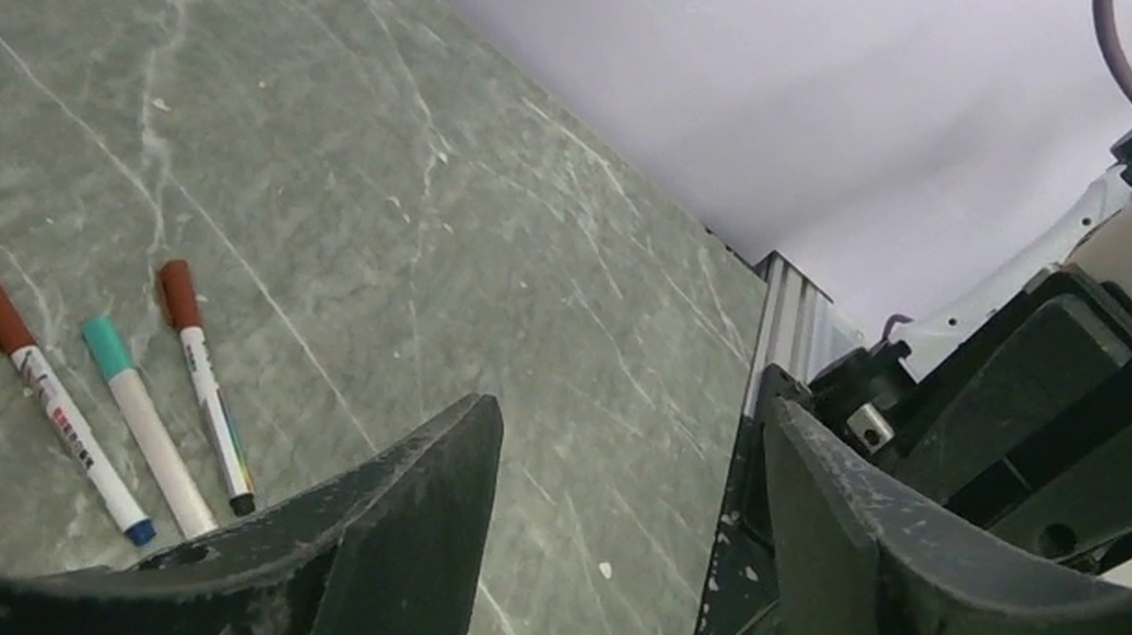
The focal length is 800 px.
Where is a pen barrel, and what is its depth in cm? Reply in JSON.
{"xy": [26, 358], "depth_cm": 33.9}
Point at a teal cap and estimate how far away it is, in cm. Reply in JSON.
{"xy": [108, 348], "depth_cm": 36.3}
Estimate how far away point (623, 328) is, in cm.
64.3
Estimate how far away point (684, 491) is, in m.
0.576
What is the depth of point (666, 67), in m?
0.806
